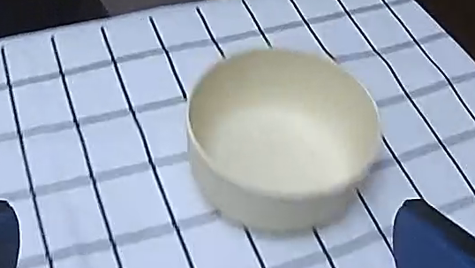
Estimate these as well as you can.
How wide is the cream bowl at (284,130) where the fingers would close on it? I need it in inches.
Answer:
Roughly 4.5 in.
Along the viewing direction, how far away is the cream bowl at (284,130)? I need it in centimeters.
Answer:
Roughly 43.6 cm.
